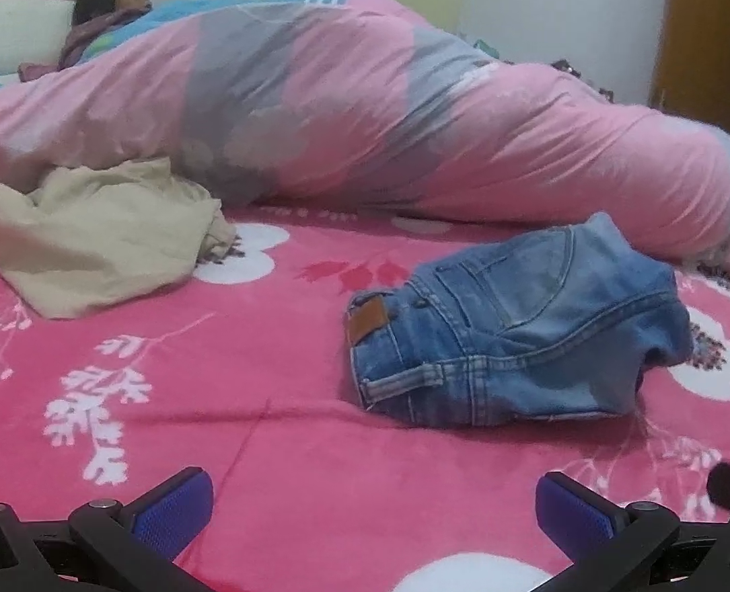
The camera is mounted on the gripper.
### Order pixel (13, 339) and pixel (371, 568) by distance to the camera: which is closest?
Pixel (371, 568).

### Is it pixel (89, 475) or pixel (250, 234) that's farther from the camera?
Pixel (250, 234).

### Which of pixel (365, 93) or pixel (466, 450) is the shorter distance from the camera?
Pixel (466, 450).

